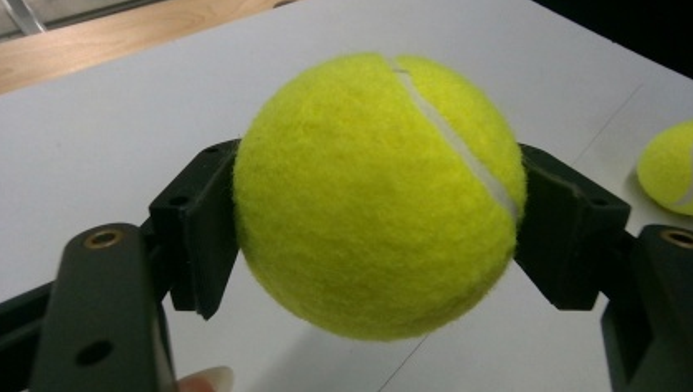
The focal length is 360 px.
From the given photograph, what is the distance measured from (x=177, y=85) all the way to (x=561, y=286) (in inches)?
10.94

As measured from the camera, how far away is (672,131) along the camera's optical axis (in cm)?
24.4

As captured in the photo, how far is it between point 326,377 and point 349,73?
0.152 metres

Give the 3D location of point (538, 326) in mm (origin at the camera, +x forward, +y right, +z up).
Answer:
(197, 106, -72)

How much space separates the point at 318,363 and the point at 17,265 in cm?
15.5

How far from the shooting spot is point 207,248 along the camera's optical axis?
0.075 meters

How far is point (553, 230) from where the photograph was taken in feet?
0.249

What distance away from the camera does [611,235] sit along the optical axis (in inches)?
2.76

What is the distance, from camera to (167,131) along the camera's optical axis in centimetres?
24.1

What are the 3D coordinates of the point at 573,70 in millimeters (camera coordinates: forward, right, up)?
(366, 233, 129)

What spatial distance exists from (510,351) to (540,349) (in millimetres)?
17

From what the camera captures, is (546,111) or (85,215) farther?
(546,111)

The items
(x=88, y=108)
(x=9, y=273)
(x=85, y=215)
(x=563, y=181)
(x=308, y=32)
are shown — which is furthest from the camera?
(x=308, y=32)

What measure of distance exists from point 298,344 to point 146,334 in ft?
0.444

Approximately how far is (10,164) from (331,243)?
0.248m

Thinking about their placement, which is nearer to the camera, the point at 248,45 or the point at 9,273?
the point at 9,273

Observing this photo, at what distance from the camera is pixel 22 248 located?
0.180m

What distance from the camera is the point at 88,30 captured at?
0.324 meters

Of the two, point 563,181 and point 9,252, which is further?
point 9,252

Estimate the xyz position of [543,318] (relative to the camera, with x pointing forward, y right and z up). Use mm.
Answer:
(201, 111, -69)

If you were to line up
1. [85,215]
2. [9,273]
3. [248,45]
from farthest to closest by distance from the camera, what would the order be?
[248,45] → [85,215] → [9,273]

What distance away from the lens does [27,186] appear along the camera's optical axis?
20.1 centimetres

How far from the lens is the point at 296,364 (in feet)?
0.551
